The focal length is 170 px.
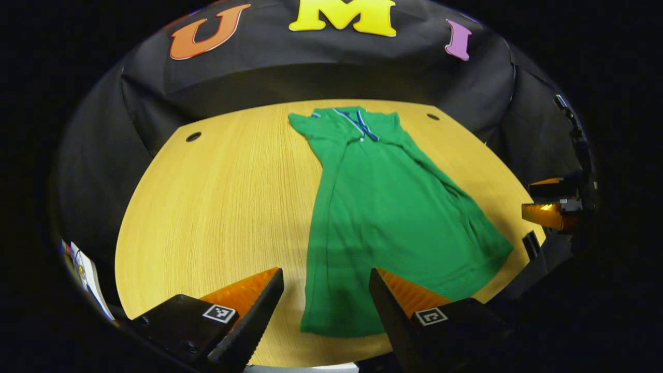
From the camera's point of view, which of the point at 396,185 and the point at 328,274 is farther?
the point at 396,185

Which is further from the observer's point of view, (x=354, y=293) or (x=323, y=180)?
(x=323, y=180)

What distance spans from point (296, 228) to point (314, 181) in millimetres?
89

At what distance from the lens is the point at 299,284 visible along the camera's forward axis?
157 mm

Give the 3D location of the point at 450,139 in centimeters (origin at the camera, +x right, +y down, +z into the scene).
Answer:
(33.4, -15.6, 35.6)

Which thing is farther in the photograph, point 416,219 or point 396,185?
point 396,185

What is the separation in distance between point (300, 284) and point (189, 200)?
9.62 inches

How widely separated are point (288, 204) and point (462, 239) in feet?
0.881

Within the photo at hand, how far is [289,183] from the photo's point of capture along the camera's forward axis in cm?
25.0

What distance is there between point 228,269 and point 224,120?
492mm

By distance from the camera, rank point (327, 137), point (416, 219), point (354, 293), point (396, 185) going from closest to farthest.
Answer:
point (354, 293) < point (416, 219) < point (396, 185) < point (327, 137)

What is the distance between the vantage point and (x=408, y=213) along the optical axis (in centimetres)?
21.7

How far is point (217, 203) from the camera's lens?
0.219 meters

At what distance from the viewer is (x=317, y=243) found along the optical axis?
0.187 metres

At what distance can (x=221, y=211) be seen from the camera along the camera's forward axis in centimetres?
21.1

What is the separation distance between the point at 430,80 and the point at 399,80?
0.138 m

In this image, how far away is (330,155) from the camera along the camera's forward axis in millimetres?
286

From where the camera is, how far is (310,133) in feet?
1.077

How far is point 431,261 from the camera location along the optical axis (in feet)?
0.549

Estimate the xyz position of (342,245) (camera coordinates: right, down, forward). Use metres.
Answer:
(0.014, 0.077, 0.189)

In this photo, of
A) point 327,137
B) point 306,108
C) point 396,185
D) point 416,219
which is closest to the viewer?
point 416,219

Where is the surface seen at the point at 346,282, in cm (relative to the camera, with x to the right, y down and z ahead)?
(1.8, 11.8, 15.8)

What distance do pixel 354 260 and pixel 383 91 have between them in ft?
2.064
